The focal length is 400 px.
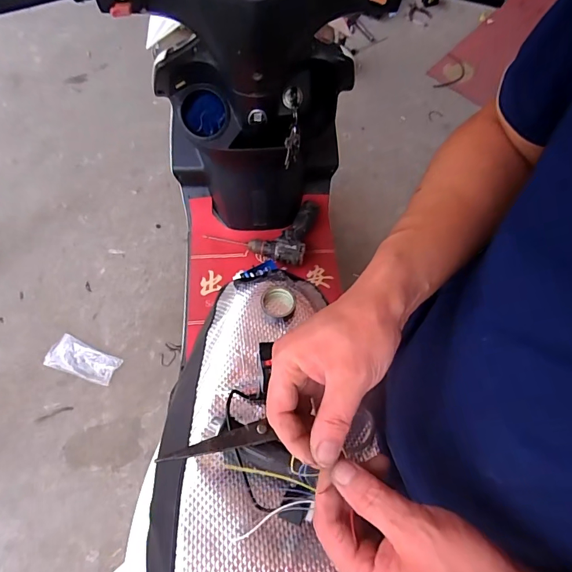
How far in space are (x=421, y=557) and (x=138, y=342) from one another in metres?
1.232

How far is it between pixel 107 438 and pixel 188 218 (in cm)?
68.8

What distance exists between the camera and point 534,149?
0.333 m

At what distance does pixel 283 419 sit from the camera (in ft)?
0.863

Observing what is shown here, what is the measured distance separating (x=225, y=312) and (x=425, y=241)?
0.349 meters

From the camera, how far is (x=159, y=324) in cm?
133.5

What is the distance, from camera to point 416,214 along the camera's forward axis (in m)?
0.331

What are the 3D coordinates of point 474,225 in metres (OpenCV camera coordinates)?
(0.153, -0.048, 0.332)

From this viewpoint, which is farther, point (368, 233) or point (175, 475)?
point (368, 233)

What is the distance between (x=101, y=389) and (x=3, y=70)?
4.801ft

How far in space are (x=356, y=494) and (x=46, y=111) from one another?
1897 mm

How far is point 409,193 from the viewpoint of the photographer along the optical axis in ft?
5.081

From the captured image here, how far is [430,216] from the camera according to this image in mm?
326

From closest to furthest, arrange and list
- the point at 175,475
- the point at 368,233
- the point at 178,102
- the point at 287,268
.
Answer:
the point at 175,475, the point at 178,102, the point at 287,268, the point at 368,233

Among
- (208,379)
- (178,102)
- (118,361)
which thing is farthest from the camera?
(118,361)

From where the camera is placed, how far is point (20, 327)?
50.35 inches

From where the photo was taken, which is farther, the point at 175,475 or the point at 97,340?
the point at 97,340

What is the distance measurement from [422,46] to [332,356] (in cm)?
193.9

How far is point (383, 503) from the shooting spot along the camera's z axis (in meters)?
0.227

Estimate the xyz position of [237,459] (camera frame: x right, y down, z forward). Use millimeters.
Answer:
(-55, 198, 448)

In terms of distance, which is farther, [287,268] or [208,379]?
[287,268]

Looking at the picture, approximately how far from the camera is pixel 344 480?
0.246 m

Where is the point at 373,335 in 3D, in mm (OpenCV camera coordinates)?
(57, 32, 262)
